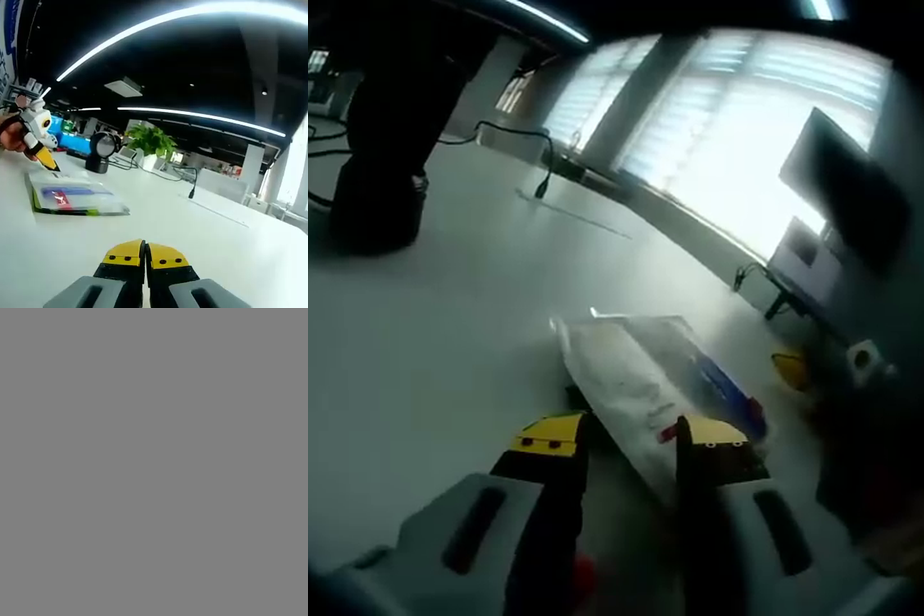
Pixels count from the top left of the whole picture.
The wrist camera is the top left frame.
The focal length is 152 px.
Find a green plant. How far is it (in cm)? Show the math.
Location: (150, 143)
Edges: (147, 155), (154, 126)
Size in pixels = √((154 − 147)² + (155 − 126)²) = 30 px
Real size ≈ 20.5 cm
Depth = focal length × real size / size in pixels = 152 × 20.5 / 30 = 103.9 cm
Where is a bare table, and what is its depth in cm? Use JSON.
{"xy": [235, 264], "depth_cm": 17.0}
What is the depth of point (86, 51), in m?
2.466
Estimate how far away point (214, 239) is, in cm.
25.1
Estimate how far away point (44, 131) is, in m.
0.309
